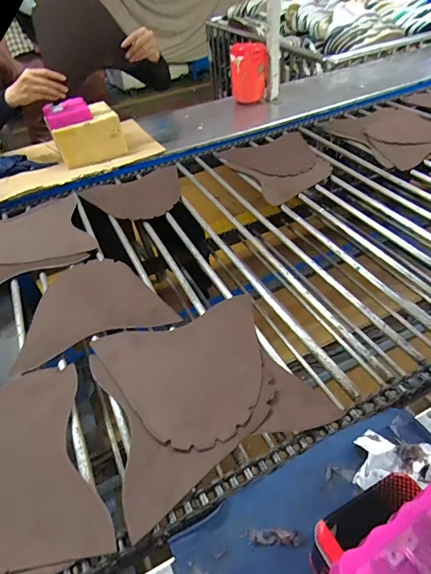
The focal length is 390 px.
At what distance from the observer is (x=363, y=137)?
105.3 cm

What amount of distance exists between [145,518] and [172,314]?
0.301 metres

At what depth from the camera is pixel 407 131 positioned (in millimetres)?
1051

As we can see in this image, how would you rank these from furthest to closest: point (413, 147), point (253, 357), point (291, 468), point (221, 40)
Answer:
point (221, 40) > point (413, 147) > point (253, 357) > point (291, 468)

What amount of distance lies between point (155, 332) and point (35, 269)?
0.328 m

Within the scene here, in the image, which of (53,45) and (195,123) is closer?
(53,45)

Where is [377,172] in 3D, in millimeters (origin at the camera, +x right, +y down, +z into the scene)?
(387, -274, 923)

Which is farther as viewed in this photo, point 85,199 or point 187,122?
point 187,122

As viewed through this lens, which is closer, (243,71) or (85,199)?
(85,199)

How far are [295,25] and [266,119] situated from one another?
0.731 meters

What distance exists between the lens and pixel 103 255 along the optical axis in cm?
77.4

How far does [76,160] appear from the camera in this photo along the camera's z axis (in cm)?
100.1

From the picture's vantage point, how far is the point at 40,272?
75.1cm

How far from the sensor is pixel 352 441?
1.434 ft

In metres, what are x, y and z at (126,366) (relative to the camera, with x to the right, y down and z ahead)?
(-0.130, 0.117, 0.562)

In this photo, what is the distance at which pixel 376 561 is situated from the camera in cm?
25.3

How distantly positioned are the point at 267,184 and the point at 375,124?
0.429m

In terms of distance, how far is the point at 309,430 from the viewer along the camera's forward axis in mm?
474

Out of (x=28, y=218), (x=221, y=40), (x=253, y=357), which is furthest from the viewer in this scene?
(x=221, y=40)

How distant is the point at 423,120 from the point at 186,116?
2.370 ft

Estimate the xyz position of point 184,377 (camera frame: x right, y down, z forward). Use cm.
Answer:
(-4.4, 12.9, 55.0)

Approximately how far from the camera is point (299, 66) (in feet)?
5.304

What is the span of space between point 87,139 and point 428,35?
1.454 meters
